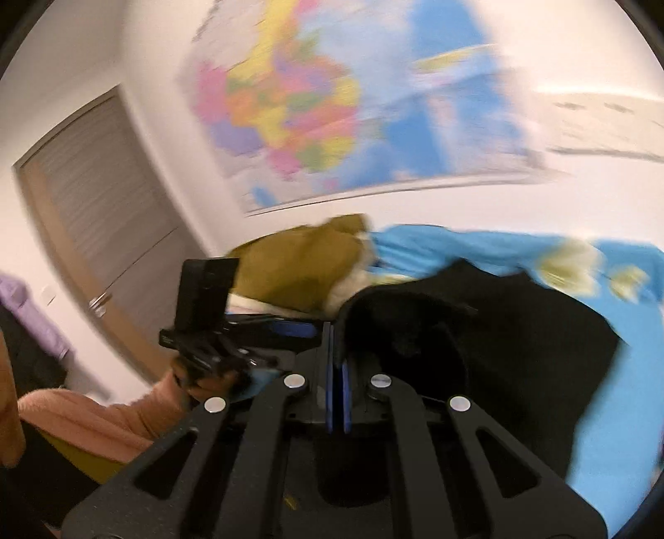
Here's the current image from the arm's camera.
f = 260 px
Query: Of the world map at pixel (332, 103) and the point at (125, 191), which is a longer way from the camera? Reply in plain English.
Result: The point at (125, 191) is more distant.
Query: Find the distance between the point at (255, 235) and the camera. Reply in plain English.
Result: Around 1.018m.
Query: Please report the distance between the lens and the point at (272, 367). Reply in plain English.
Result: 0.195m or so.
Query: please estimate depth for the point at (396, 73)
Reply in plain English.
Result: Looks like 0.307m.
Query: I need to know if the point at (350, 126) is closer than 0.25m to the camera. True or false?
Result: False
